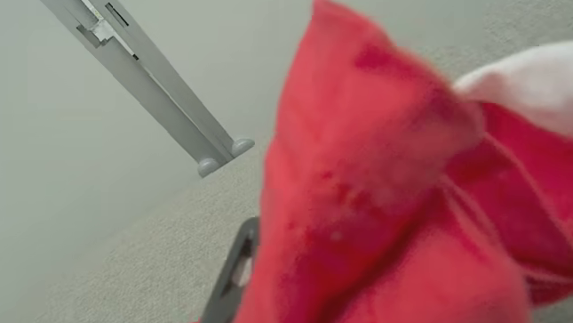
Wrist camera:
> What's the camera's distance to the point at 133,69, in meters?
0.623 meters
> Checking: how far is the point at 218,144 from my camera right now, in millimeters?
702 millimeters
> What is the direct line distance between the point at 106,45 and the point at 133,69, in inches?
1.9 inches
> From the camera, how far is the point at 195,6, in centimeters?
58.3 centimeters
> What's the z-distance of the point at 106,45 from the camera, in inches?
23.6 inches
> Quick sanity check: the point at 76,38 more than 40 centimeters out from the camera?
Yes
